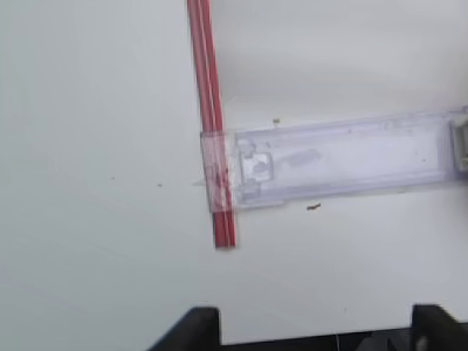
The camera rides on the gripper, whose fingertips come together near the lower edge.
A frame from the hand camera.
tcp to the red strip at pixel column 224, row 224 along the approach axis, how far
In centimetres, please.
The red strip at pixel column 224, row 224 is 15.8 cm ahead.
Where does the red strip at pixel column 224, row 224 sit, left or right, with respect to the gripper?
My answer: left.
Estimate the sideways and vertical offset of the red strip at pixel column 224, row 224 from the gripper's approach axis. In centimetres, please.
The gripper should go 4.3 cm to the left and 3.6 cm down.
